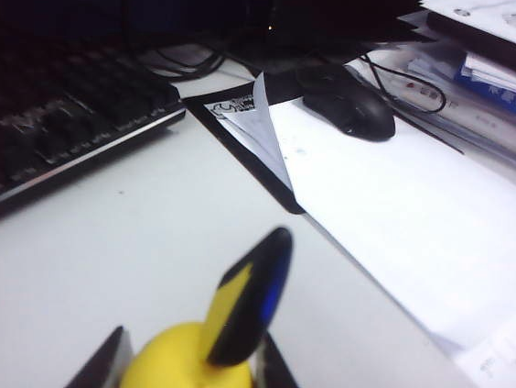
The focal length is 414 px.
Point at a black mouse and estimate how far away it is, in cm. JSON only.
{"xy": [352, 112], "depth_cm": 44.4}
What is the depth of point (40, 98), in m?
0.33
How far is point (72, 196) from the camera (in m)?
0.30
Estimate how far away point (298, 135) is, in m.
0.43
